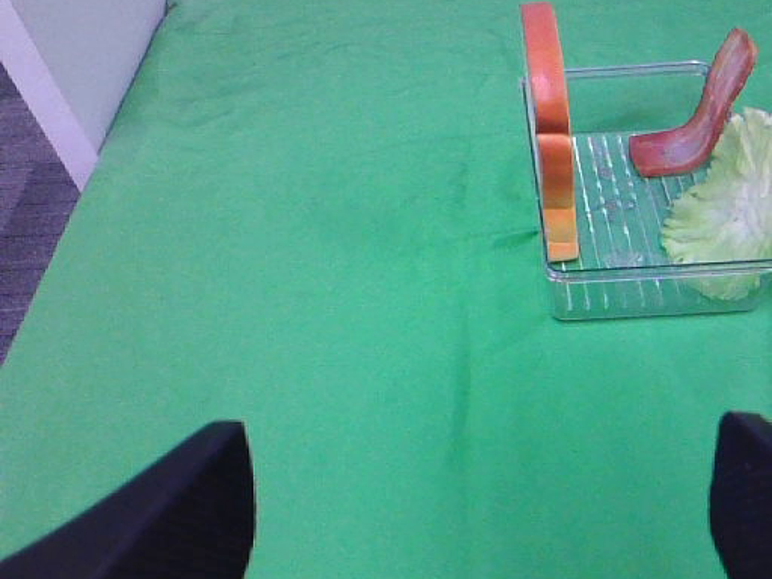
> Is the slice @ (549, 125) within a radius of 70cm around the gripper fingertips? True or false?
true
